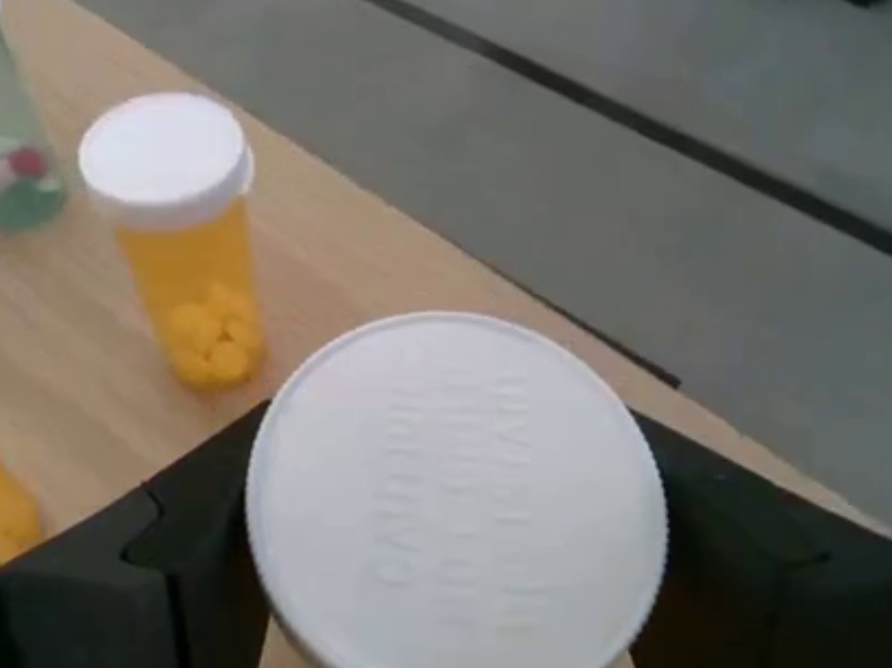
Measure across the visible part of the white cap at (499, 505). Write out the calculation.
Actual size ≈ 4.4 cm
Edges: (247, 505), (664, 505)
Size in the image = 664 − 247 = 417 px
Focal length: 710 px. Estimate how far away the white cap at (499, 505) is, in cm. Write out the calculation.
Distance from the camera = focal length × actual size ÷ size in the image = 710 × 4.4 ÷ 417 = 7.5 cm
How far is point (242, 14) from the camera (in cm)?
195.4
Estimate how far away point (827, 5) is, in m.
2.04
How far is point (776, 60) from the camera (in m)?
1.88
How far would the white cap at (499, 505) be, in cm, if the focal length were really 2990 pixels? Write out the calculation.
Distance from the camera = focal length × actual size ÷ size in the image = 2990 × 4.4 ÷ 417 = 31.5 cm
